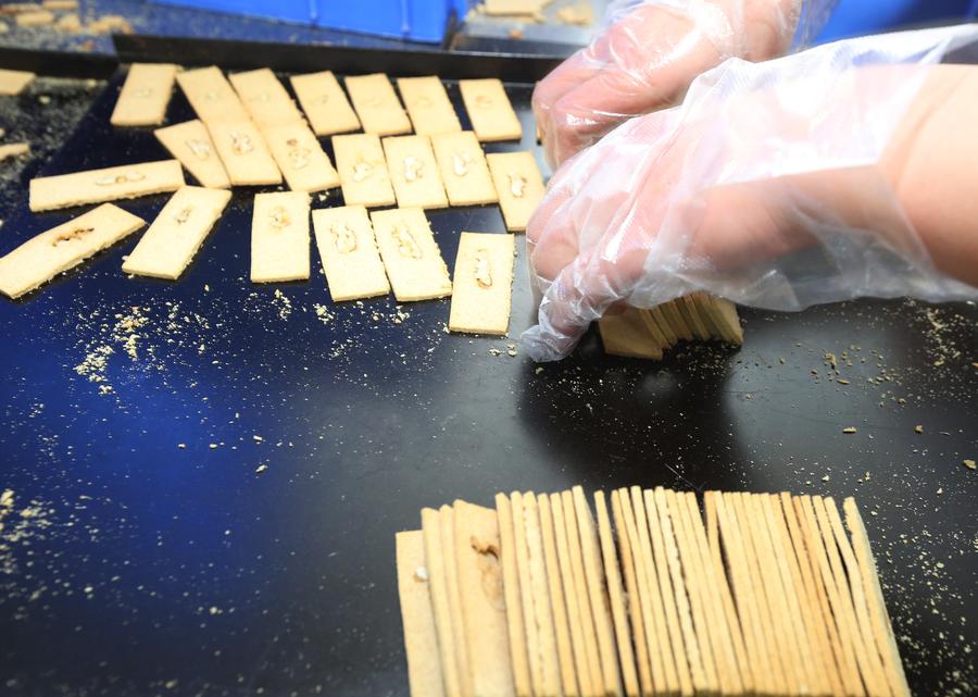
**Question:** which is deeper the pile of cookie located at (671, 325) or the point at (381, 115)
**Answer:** The point at (381, 115)

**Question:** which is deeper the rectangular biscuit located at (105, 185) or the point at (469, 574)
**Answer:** The rectangular biscuit located at (105, 185)

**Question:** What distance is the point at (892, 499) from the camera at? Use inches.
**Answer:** 15.6 in

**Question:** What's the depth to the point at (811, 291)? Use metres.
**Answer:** 0.365 m

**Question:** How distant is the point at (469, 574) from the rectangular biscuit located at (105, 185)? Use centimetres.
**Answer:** 26.7 cm

